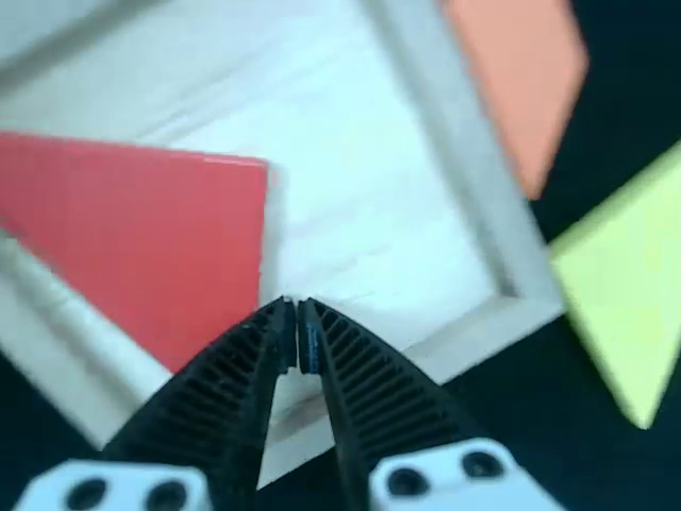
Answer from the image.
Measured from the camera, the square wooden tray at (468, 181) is 13 centimetres away.
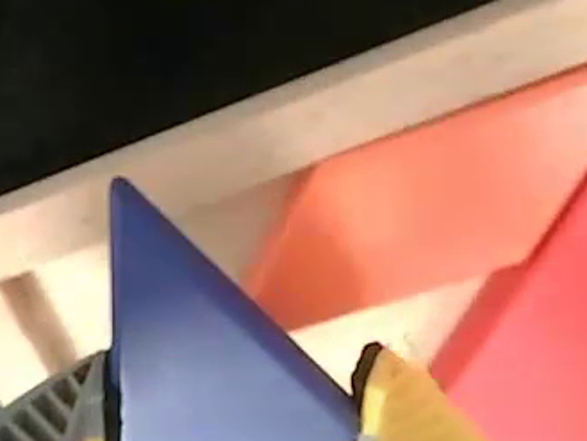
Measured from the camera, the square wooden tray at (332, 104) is 12 centimetres away.
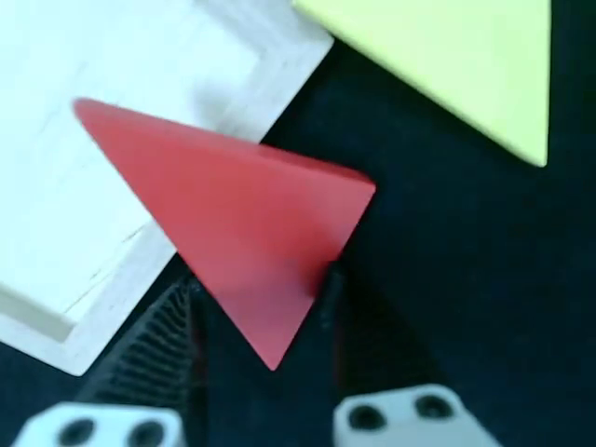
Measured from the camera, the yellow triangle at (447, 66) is 9 centimetres away.
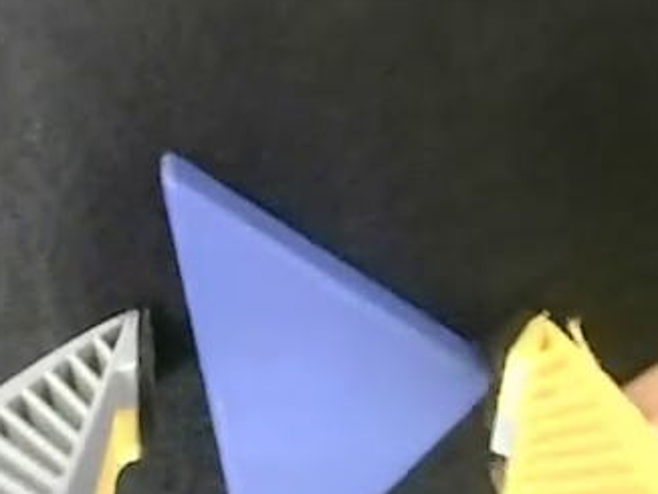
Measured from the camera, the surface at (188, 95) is 10 centimetres away.
